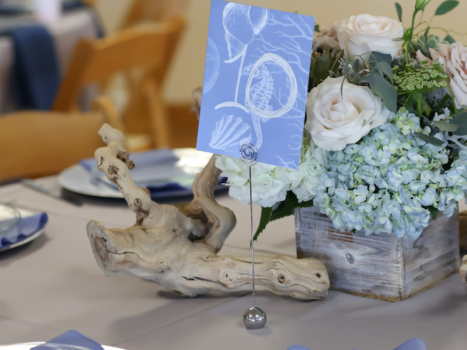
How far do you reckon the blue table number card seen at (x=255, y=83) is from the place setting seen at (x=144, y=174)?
Around 2 feet, point to point.

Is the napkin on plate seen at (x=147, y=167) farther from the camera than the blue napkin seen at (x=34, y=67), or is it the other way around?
The farther one is the blue napkin.

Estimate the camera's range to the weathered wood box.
Maybe 5 feet.

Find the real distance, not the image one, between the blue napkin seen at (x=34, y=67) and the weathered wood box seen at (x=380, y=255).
About 7 feet apart.

